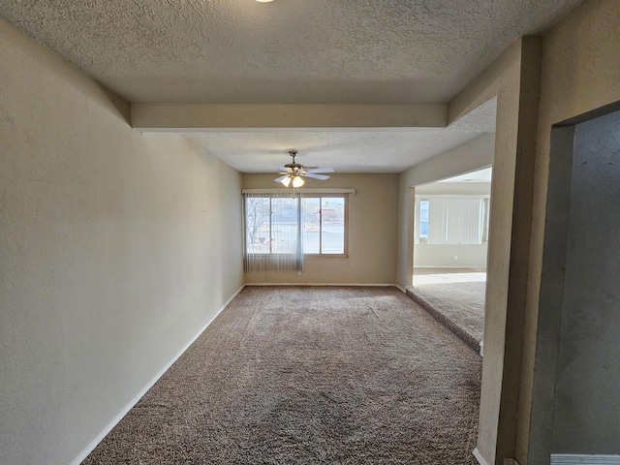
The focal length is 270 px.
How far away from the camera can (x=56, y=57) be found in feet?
4.58

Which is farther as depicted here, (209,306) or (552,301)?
(209,306)

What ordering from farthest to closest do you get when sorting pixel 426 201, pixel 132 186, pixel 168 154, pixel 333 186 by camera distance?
pixel 426 201 → pixel 333 186 → pixel 168 154 → pixel 132 186

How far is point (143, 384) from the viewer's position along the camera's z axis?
7.22 feet

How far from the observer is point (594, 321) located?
1411 millimetres

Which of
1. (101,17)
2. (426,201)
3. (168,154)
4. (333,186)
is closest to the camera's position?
(101,17)

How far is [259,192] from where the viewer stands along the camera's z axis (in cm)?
529

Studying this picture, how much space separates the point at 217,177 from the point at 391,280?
3.89 meters

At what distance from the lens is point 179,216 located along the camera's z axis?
276cm

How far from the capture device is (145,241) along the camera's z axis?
2201 millimetres

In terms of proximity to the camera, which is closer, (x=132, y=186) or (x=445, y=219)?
(x=132, y=186)

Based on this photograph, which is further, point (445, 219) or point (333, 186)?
point (445, 219)

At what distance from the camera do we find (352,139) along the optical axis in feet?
9.62

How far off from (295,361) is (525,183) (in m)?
2.35

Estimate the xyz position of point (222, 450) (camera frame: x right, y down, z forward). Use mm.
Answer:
(-541, 1347, 1650)

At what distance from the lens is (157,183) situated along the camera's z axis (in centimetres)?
236

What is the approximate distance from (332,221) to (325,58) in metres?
4.20

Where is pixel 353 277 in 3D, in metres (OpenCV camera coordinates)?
(0.90, 0.94, 5.56)

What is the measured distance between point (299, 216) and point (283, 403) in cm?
365

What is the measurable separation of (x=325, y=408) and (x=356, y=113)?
222cm

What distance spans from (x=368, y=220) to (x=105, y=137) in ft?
14.8

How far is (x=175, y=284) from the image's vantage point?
271 centimetres

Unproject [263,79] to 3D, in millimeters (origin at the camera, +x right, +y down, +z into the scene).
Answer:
(-281, -931, 1633)
